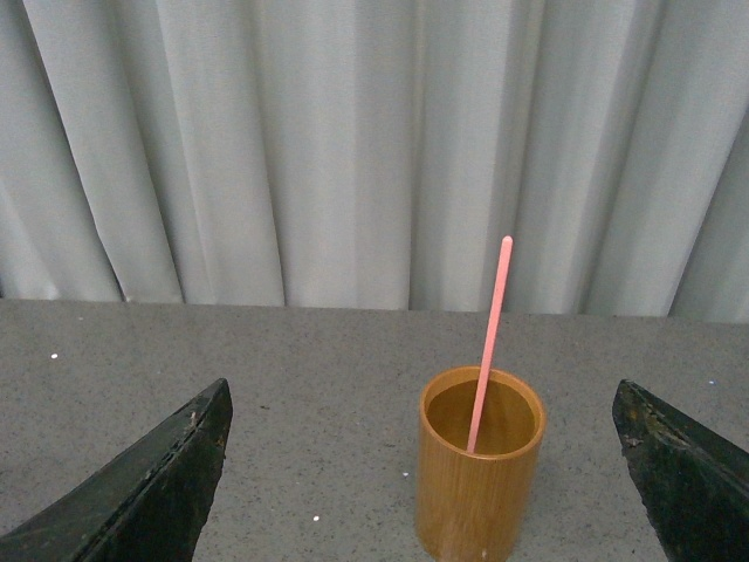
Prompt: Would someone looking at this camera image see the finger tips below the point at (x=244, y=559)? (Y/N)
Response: N

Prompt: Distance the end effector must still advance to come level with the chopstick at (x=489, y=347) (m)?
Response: 0.174 meters

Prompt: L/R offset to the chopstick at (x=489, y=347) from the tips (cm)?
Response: right by 6.8 centimeters

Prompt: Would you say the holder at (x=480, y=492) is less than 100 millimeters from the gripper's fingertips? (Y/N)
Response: N

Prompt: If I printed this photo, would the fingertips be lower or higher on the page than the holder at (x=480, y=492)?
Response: higher

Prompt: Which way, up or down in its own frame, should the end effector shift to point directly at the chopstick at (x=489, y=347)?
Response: down

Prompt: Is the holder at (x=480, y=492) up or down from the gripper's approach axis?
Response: down

